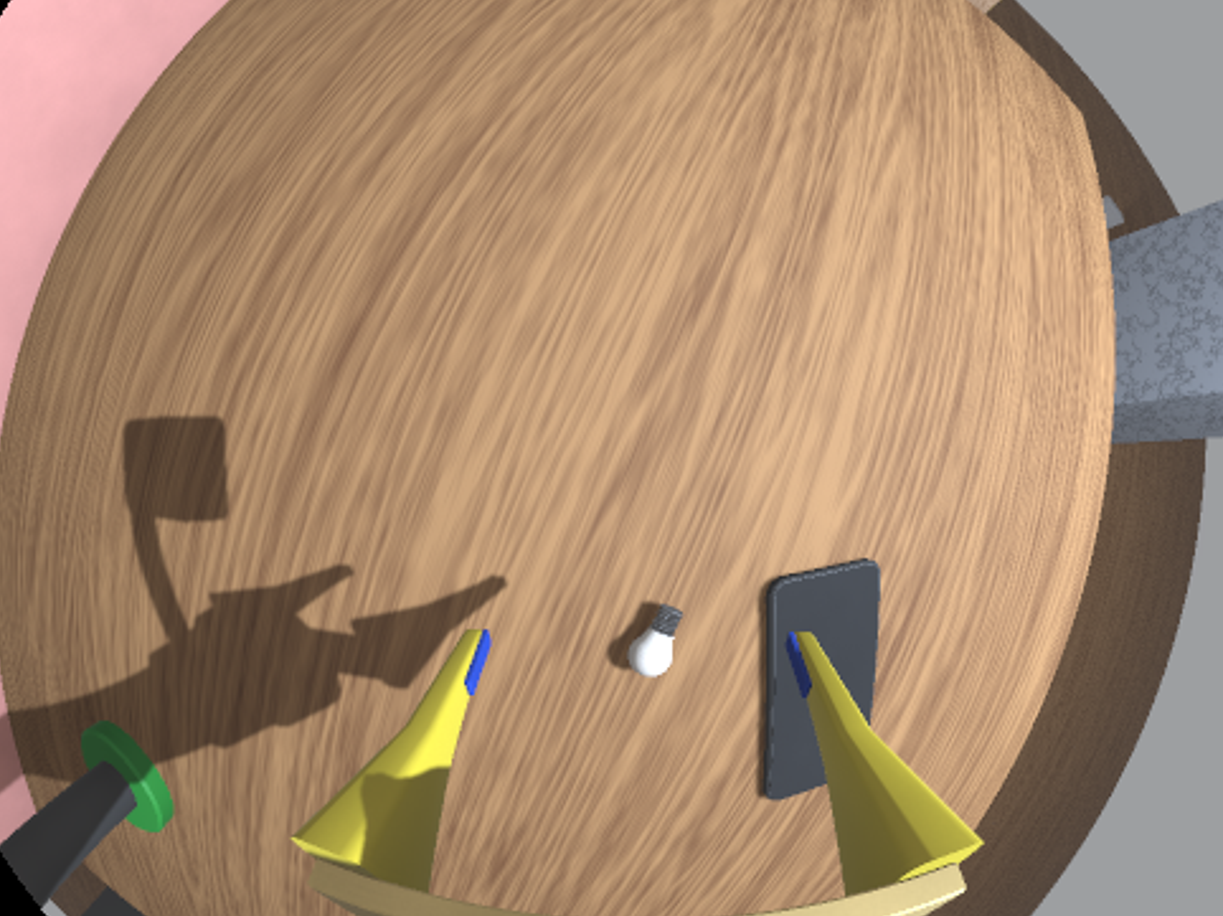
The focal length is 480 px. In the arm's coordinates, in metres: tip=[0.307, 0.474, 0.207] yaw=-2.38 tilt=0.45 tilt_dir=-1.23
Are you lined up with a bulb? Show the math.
Bulb: at (655, 643)
Spot straight below the gripper: (593, 556)
Error right in the image ~ 0.026 m
Error up in the image ~ -0.038 m
Image right, in the arm's axes = (cos(yaw), sin(yaw)) = (cos(-2.38), sin(-2.38)) = (-0.724, -0.690)
Image up, in the arm's axes = (-sin(yaw), cos(yaw)) = (0.690, -0.724)
Move = error right * image right + error up * image up = 0.026 * (-0.724, -0.690) + (-0.038) * (0.690, -0.724) = (-0.045, 0.010) m
Target = tip + move = (0.307, 0.474) + (-0.045, 0.010) = (0.262, 0.484) m
Distance to move = sqrt((-0.045)**2 + 0.010**2) = 0.046 m
Lined up (within 0.02 m)? 0.046 >= 0.02, so no
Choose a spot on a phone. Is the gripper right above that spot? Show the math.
Phone: at (851, 648)
Spot straight below the gripper: (593, 556)
Error right in the image ~ 0.141 m
Error up in the image ~ -0.061 m
Image right, in the arm's axes = (cos(yaw), sin(yaw)) = (cos(-2.38), sin(-2.38)) = (-0.724, -0.690)
Image up, in the arm's axes = (-sin(yaw), cos(yaw)) = (0.690, -0.724)
Move = error right * image right + error up * image up = 0.141 * (-0.724, -0.690) + (-0.061) * (0.690, -0.724) = (-0.144, -0.053) m
Target = tip + move = (0.307, 0.474) + (-0.144, -0.053) = (0.163, 0.421) m
Distance to move = sqrt((-0.144)**2 + (-0.053)**2) = 0.153 m
Lined up (within 0.02 m)? 0.153 >= 0.02, so no
